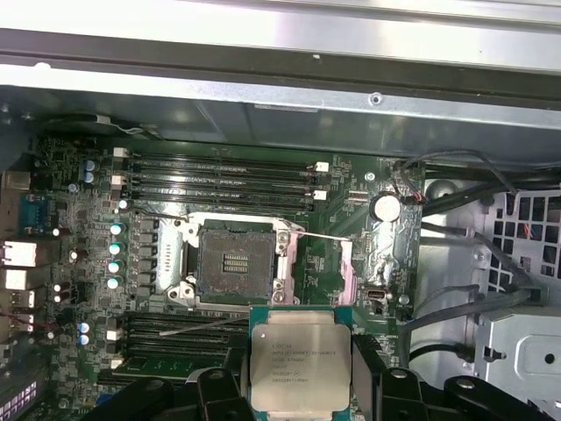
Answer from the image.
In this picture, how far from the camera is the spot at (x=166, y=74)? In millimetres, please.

approx. 119 mm

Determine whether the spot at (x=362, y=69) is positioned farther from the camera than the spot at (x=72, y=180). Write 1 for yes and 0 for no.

0

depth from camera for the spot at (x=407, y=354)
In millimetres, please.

approx. 274 mm

